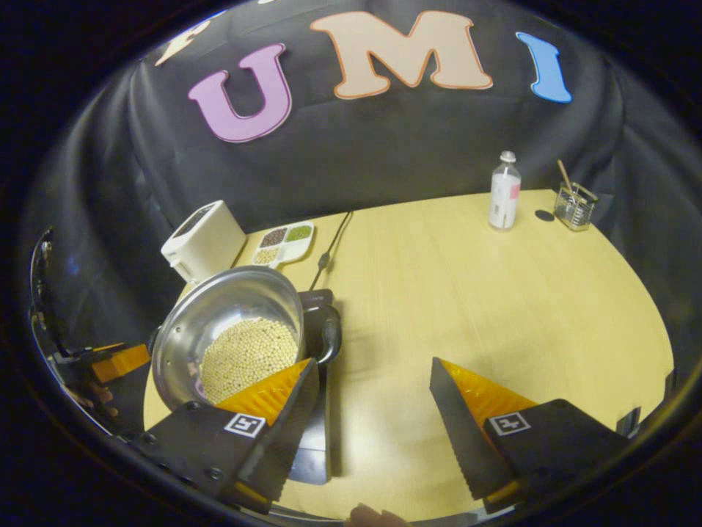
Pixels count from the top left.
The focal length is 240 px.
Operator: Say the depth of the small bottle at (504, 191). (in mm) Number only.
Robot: 369
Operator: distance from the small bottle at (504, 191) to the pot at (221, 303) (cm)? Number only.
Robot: 56.0
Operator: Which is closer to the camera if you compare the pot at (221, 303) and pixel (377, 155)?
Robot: pot at (221, 303)
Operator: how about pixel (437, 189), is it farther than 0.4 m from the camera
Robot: yes
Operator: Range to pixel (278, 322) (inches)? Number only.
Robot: 12.4
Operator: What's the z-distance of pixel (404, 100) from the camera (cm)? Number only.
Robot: 38.4
